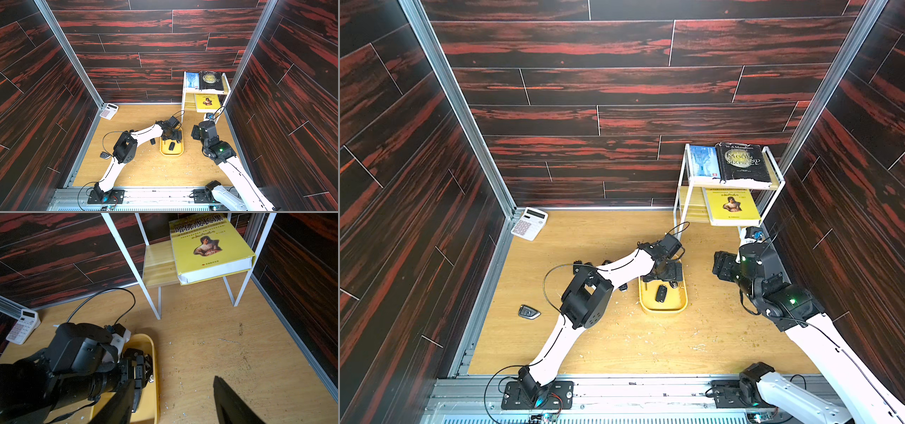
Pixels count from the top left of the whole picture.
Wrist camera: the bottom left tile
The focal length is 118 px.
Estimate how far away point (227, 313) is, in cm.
42.4
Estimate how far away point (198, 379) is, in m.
0.338
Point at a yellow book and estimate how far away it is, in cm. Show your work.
Pixel: (210, 246)
Edges: (173, 253), (242, 237)
Span in the image = sqrt((242 - 173)^2 + (253 - 237)^2) = 71 px
Real span ≈ 16.9 cm
Distance = focal length * real span / span in the image = 118 * 16.9 / 71 = 28.1 cm
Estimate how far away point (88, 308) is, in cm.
57.2
